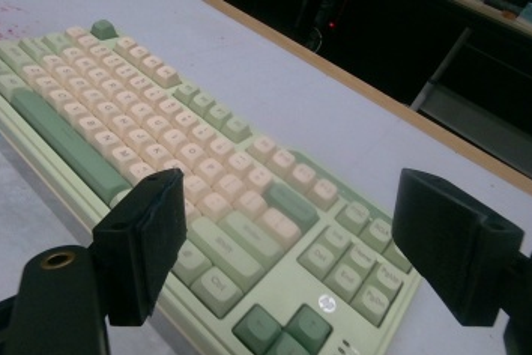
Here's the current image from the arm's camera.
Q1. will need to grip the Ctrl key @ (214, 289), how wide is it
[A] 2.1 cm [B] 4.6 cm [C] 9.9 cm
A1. [A] 2.1 cm

